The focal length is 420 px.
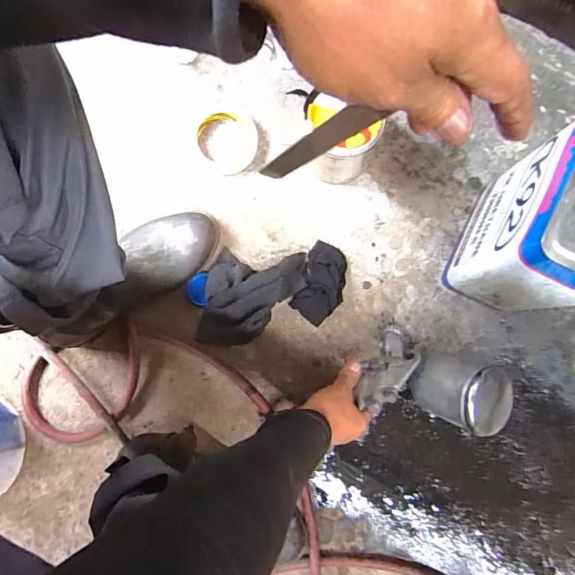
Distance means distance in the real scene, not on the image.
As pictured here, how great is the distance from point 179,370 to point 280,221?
0.830 ft

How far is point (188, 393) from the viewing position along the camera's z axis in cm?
58.3

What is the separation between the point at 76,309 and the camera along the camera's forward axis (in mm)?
419

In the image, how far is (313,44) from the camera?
15.0 centimetres

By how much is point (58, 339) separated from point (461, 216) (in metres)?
0.559

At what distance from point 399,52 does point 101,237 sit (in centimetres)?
30.2

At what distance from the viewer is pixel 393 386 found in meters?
0.487

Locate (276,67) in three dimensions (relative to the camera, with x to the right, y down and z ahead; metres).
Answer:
(-0.016, -0.330, 0.635)

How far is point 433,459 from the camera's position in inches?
21.96

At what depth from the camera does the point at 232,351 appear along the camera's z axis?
0.586 m

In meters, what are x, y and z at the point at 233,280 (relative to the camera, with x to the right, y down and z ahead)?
(-0.074, -0.010, 0.585)

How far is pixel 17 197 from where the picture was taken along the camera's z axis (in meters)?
0.254

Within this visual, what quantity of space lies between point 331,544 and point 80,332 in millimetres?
417

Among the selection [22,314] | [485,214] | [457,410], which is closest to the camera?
[22,314]

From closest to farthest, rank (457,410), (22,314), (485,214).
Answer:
(22,314)
(457,410)
(485,214)

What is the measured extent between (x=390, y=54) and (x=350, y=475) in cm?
52.8

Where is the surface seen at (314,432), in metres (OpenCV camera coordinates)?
(0.026, 0.138, 0.404)

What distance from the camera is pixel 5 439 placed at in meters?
0.546

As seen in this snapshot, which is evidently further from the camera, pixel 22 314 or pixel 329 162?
pixel 329 162

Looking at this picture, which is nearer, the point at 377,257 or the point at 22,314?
the point at 22,314

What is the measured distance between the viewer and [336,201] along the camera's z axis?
60.9cm

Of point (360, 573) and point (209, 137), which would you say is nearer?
point (360, 573)

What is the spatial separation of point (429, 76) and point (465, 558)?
23.17 inches
